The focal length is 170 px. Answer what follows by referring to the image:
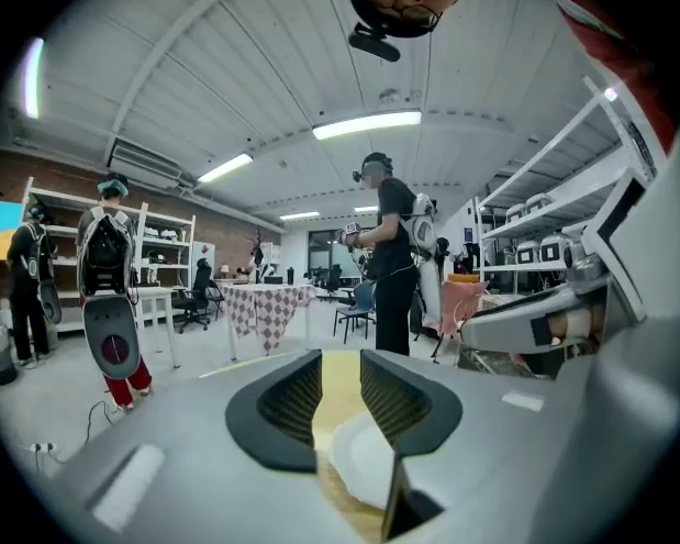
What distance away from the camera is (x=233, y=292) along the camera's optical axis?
128.5 cm

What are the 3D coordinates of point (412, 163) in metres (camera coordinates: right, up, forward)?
(1.250, 1.856, 2.403)

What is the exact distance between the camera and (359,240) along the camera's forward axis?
103.7 cm

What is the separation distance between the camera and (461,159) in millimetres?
2067

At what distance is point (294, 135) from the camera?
70.91 inches

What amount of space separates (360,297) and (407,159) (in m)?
2.37

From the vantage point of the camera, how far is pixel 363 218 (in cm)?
496.5

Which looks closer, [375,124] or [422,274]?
[422,274]

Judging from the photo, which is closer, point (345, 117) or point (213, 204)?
point (345, 117)

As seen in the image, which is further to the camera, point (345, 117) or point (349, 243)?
point (345, 117)

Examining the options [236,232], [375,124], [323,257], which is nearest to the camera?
[375,124]

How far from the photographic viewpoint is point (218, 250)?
3368mm

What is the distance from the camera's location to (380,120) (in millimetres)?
1265

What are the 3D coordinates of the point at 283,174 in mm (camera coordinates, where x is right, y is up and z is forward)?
(-1050, 1855, 2758)

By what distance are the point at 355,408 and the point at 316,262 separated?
5.08 meters

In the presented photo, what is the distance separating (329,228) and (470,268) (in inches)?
176.95

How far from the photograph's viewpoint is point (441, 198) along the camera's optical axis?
3.35 m

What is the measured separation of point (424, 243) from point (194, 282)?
126.74 inches

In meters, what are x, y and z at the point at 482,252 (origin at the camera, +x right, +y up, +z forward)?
(1.828, 0.249, 1.740)

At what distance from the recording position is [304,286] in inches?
67.32

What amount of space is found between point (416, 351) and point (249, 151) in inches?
140.84

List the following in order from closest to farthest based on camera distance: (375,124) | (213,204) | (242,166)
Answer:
(375,124) < (242,166) < (213,204)

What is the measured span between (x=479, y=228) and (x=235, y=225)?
5045 millimetres
